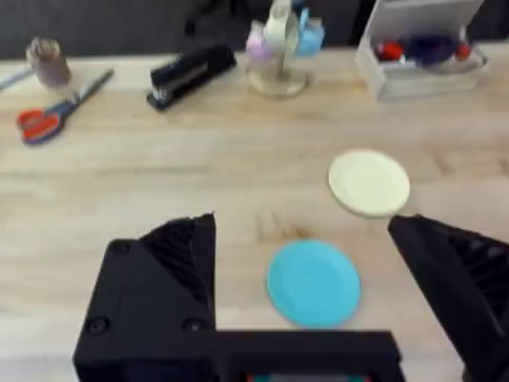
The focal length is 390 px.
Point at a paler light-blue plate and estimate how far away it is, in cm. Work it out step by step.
Pixel: (311, 277)
Opposite edges: (266, 283), (360, 283)
Size in pixels = 360 - 266 = 94 px
Actual size ≈ 11.6 cm
Depth = focal length × actual size / size in pixels = 390 × 11.6 / 94 = 48.1 cm
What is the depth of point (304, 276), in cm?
49.1
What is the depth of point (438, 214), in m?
0.538
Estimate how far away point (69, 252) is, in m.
0.526
